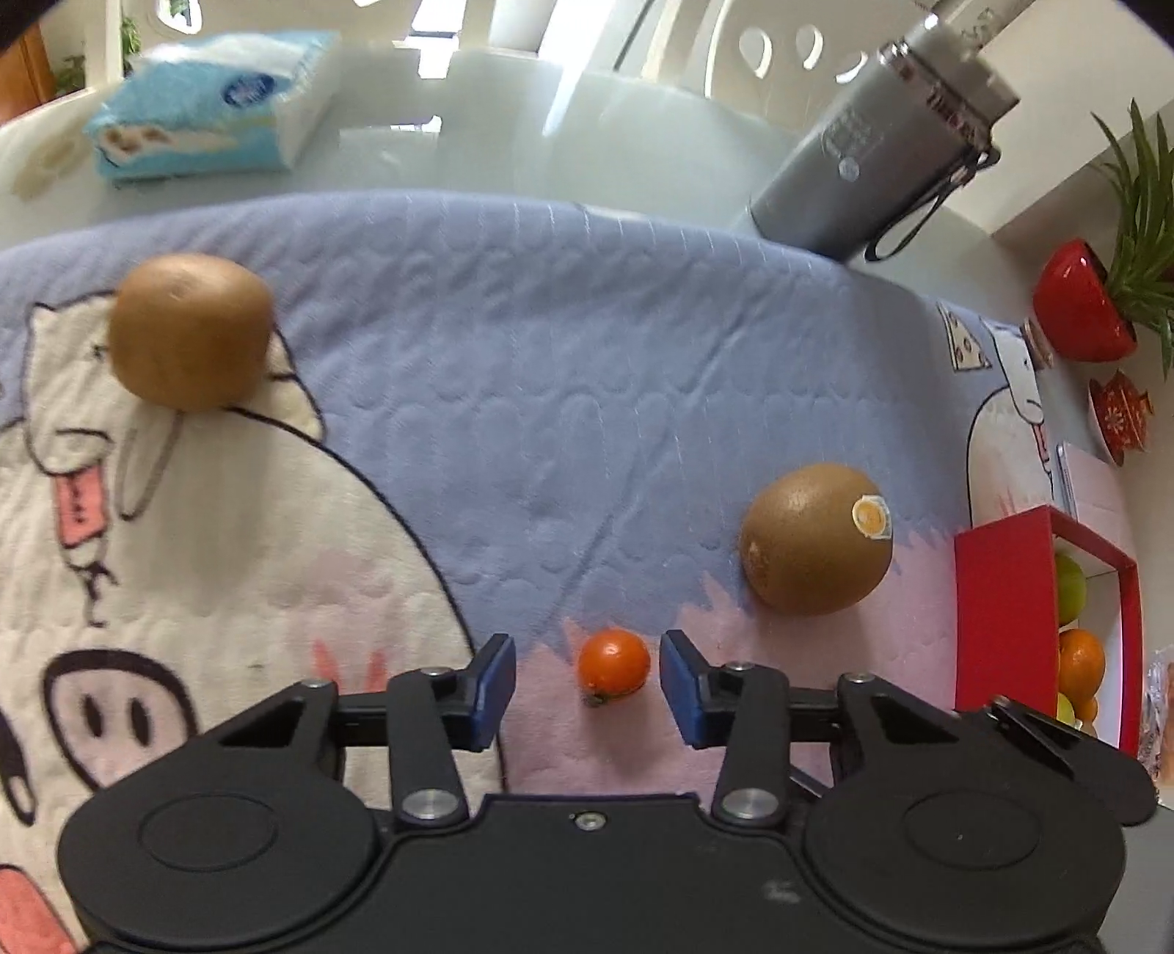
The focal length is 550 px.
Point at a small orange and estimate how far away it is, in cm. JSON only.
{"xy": [613, 667], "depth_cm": 17.2}
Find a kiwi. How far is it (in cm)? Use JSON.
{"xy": [817, 534], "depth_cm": 18.3}
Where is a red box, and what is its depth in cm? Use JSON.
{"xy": [1004, 561], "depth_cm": 22.9}
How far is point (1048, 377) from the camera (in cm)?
43.3
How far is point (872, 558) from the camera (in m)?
0.186
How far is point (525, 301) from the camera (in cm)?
20.8
